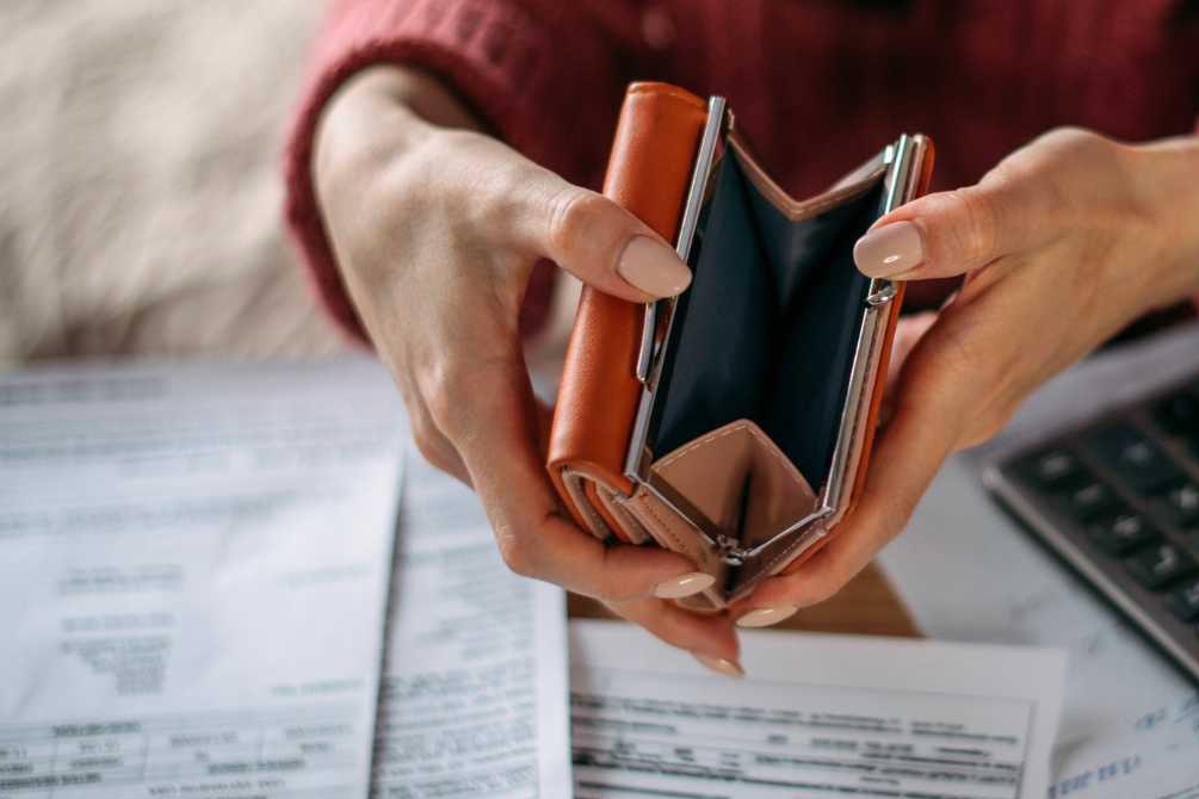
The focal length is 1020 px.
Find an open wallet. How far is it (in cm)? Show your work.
Pixel: (728, 354)
Edges: (693, 607), (723, 100)
Apparent size = sqrt((723 - 693)^2 + (607 - 100)^2) = 508 px
True size: about 10.0 cm
Depth = focal length * true size / apparent size = 1020 * 10.0 / 508 = 20.1 cm
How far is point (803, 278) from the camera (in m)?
0.229
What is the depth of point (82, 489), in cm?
30.5
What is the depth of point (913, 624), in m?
0.275
